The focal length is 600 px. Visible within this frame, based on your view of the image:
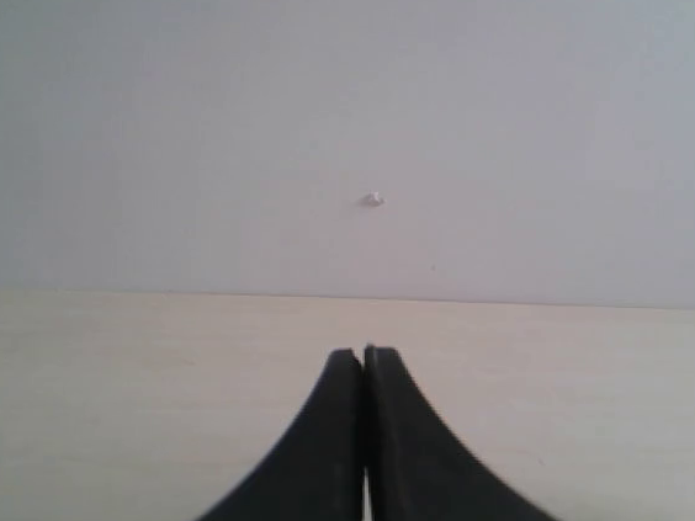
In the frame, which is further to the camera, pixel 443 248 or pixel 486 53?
pixel 443 248

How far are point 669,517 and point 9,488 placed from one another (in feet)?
1.473

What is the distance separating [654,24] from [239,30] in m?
0.421

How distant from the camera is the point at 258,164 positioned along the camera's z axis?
63.7 cm

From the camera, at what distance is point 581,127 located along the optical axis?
0.654 m

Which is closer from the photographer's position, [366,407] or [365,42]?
[366,407]

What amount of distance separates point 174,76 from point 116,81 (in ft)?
0.180

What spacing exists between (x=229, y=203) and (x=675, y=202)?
1.685 feet

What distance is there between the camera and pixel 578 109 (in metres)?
0.645

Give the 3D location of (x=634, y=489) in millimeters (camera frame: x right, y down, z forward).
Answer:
(214, 170, 463)

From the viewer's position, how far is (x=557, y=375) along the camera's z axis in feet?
1.991

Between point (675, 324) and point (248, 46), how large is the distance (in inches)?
23.51

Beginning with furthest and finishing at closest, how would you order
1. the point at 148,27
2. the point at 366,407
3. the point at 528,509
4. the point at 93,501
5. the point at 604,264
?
the point at 604,264 > the point at 148,27 > the point at 93,501 > the point at 366,407 > the point at 528,509

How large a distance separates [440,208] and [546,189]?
122 millimetres

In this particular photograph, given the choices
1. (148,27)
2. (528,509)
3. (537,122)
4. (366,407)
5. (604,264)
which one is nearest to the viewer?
(528,509)

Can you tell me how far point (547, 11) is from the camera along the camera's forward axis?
0.597 metres

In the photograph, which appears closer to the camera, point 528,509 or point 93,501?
point 528,509

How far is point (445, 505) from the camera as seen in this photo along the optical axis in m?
0.068

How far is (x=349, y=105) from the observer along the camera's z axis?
0.617 metres

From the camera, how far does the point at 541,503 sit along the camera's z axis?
0.440m

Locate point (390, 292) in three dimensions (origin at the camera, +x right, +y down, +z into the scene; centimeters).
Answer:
(5.1, 3.8, 72.4)

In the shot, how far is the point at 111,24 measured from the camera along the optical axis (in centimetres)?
56.4

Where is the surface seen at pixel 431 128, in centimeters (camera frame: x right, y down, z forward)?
(9.0, -14.0, 63.8)
